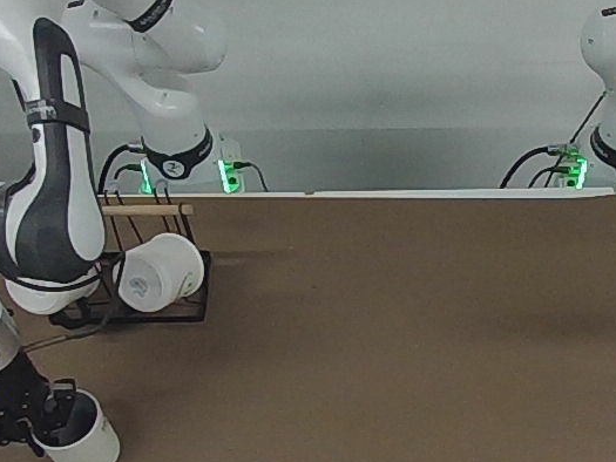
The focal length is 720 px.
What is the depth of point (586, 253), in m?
1.181
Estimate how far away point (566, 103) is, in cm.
185.2
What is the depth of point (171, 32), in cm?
106.1
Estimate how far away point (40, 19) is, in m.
0.708
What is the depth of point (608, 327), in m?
1.096
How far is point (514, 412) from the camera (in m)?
1.005
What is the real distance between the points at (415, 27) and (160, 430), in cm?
114.1
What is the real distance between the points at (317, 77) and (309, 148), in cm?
22.1
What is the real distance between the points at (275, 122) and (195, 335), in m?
0.963
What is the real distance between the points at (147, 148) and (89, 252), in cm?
60.5
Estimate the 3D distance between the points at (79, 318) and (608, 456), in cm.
78.1
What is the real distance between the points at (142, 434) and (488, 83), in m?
1.256
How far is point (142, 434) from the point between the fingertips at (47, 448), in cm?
11.7
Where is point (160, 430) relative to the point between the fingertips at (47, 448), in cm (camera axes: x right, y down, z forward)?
11.3, -1.1, 8.0
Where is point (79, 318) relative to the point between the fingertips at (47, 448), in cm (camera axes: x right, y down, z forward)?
-3.4, -16.6, 16.2
